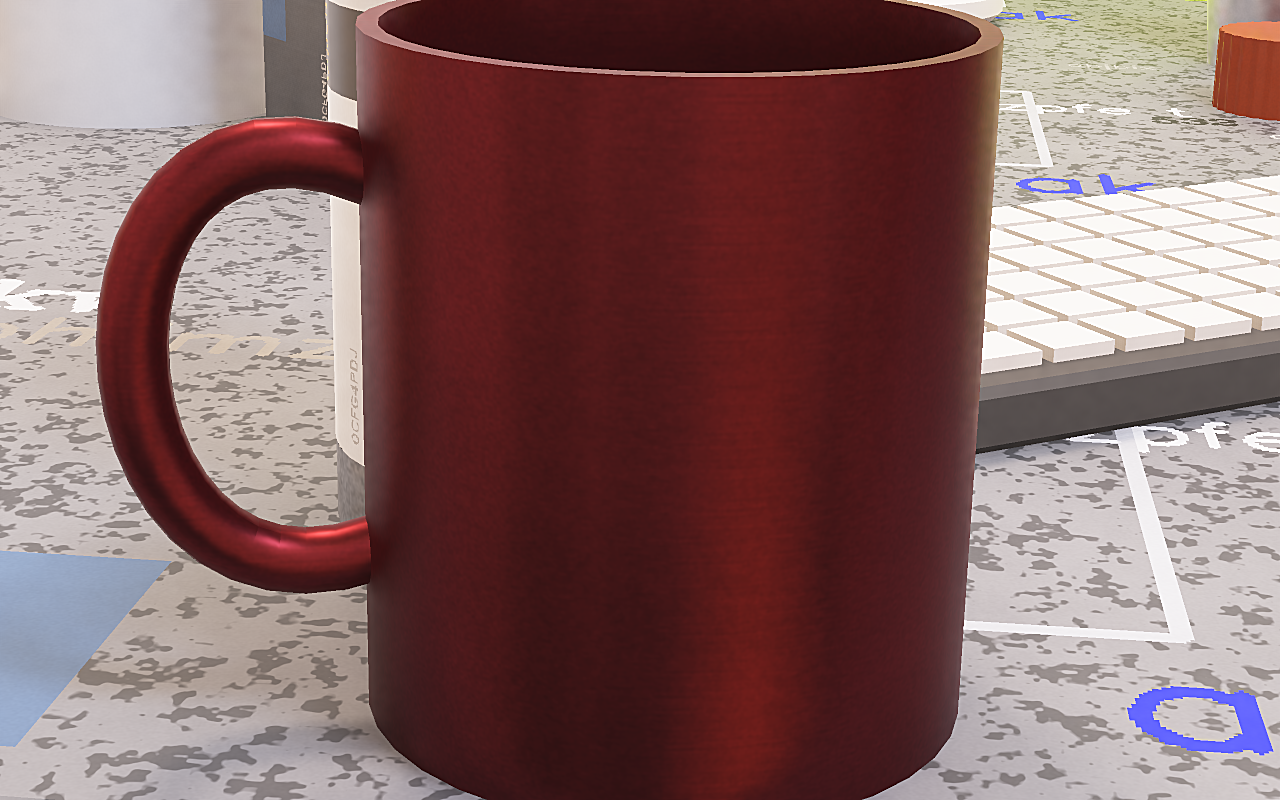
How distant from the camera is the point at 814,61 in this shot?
13.72 inches

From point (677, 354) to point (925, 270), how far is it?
36mm

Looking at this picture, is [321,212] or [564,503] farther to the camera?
[321,212]

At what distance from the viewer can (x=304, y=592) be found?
0.32 metres

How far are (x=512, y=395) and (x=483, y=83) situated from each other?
0.131 feet

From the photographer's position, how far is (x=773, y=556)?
29.0 cm

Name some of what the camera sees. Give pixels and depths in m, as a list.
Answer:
- mug [627,385]: 0.281 m

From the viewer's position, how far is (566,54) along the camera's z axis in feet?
1.15

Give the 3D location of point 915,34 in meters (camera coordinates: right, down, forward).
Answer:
(0.041, -0.054, 0.333)

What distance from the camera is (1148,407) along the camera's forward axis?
1.527 ft

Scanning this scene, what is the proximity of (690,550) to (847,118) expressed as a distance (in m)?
0.06

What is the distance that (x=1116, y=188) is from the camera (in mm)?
691

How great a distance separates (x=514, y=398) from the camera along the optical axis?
287mm

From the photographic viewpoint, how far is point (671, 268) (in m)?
0.28

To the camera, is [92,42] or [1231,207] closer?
[1231,207]

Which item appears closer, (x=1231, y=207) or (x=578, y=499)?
(x=578, y=499)

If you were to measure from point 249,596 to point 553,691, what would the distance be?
0.306 ft

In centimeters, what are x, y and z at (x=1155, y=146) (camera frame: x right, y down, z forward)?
(17.4, -8.5, 75.5)
